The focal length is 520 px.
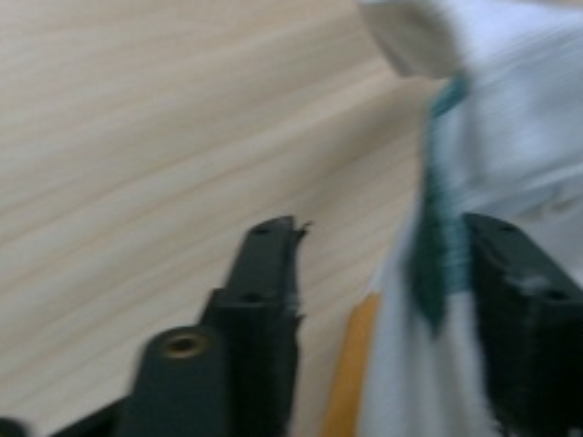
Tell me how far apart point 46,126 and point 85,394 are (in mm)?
89

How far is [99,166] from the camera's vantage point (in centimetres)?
17.3

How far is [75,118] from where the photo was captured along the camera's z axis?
0.180 m

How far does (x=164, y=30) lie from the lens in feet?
0.673

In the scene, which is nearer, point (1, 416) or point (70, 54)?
point (1, 416)

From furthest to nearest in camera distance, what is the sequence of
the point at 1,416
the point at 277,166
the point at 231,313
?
1. the point at 277,166
2. the point at 1,416
3. the point at 231,313

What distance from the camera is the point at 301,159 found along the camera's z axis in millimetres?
185

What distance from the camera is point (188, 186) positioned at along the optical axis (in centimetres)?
17.4

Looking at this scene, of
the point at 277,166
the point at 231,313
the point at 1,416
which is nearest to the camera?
the point at 231,313

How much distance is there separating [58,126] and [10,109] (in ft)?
0.053

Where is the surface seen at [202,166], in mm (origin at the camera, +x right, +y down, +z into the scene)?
(-29, -17, 178)

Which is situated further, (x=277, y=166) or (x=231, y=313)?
(x=277, y=166)

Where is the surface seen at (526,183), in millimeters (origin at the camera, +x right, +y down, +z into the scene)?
(73, -11, 155)

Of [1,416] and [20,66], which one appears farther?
[20,66]

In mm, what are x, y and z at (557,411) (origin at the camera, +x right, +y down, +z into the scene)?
(39, 28, 72)

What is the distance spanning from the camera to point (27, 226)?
16.0 cm

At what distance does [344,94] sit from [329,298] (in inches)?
3.31

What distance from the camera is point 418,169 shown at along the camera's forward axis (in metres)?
0.189

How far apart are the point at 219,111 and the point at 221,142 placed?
1.4cm

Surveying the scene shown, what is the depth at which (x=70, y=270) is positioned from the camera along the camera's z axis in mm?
156

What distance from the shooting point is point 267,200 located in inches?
6.90

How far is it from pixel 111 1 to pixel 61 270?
11.2 cm
